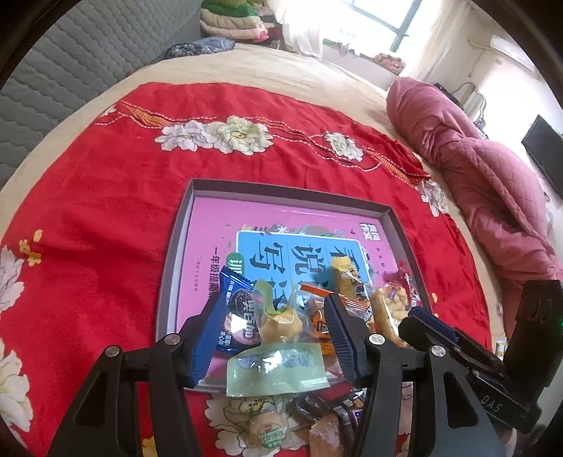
Where in the image can you see the red flowered cloth? It may not be in the frame, in which case answer "unknown". -> x=106, y=211
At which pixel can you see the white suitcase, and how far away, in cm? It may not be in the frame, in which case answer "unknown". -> unknown
Work out how far the spot at x=436, y=192 is from the shallow grey-walled tray at x=178, y=246. In cm, please. Just the number. It may not be in the frame, in which case answer "unknown". -> 57.2
